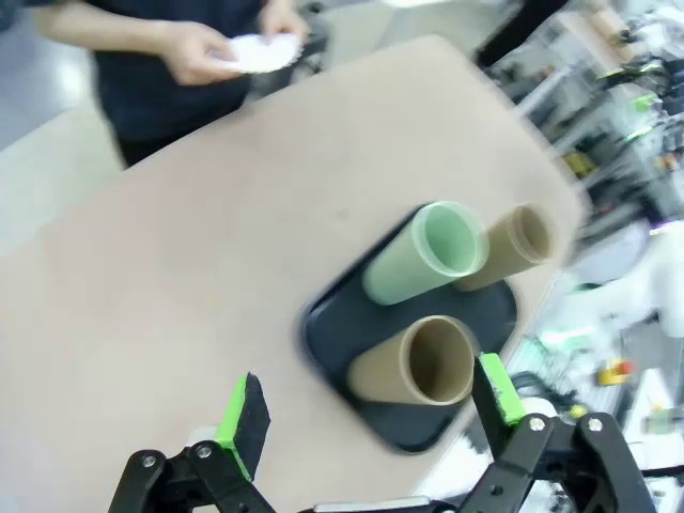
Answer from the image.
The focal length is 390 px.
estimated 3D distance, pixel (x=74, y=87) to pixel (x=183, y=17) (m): 1.53
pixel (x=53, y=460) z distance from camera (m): 0.31
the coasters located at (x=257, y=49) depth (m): 0.47
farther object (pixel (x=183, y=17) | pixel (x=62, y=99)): pixel (x=62, y=99)
